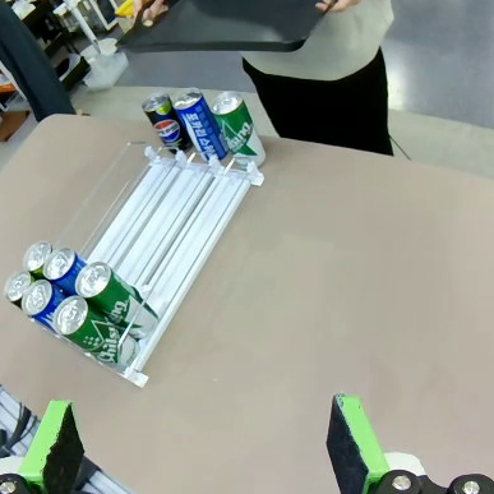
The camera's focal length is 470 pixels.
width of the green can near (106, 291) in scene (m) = 0.05
